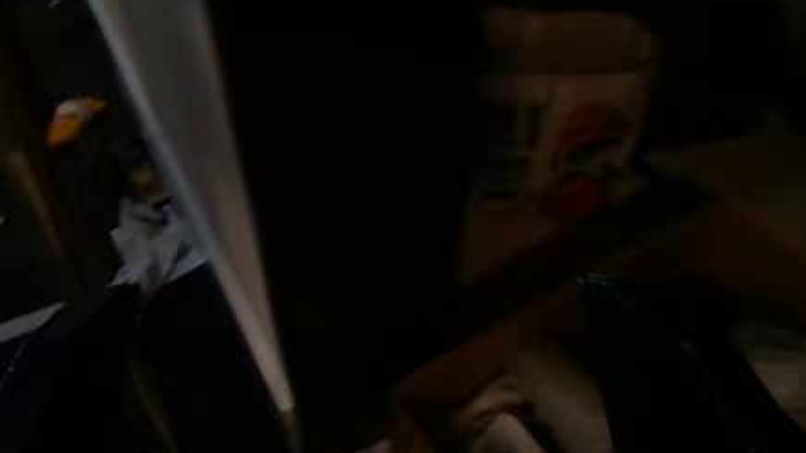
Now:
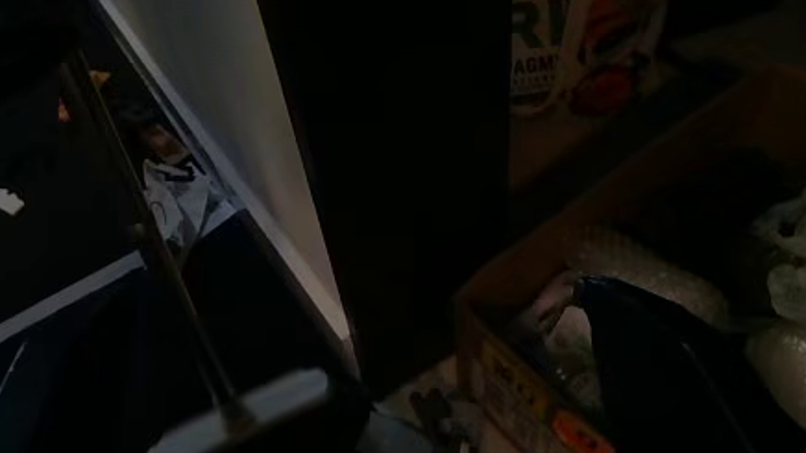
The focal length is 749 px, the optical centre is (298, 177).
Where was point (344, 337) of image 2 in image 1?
[286, 409]
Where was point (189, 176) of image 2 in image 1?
[163, 220]
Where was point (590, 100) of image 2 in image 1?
[557, 204]
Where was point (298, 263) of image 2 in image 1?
[252, 328]
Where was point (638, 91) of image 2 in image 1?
[605, 201]
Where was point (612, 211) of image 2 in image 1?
[558, 323]
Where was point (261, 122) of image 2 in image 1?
[229, 200]
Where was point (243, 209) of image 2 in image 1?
[209, 262]
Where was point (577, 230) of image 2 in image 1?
[521, 337]
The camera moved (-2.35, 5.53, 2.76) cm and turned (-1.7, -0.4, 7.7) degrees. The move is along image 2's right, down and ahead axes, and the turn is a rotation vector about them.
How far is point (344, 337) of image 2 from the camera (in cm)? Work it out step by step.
In image 1: (286, 409)
Lens distortion: small
Without the rotation = (286, 409) rotated by (1.7, 0.4, -7.7) degrees = (321, 384)
Disparity in y = 384 - 337 = 47 px
Pixels from centre = 384 - 177 = 207 px
Depth = (focal length · move down - pixels from centre · move ahead) / disparity = (749 · 5.53 - 207 · 2.76) / 47 = (4141.97 - 571.32) / 47 = 3570.65 / 47 = 76.0 cm
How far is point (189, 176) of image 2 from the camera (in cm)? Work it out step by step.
In image 1: (163, 220)
Lens distortion: small
Without the rotation = (163, 220) rotated by (1.7, 0.4, -7.7) degrees = (174, 215)
Disparity in y = 215 - 176 = 39 px
Pixels from centre = 215 - 177 = 38 px
Depth = (focal length · move down - pixels from centre · move ahead) / disparity = (749 · 5.53 - 38 · 2.76) / 39 = (4141.97 - 104.88) / 39 = 4037.09 / 39 = 103.5 cm
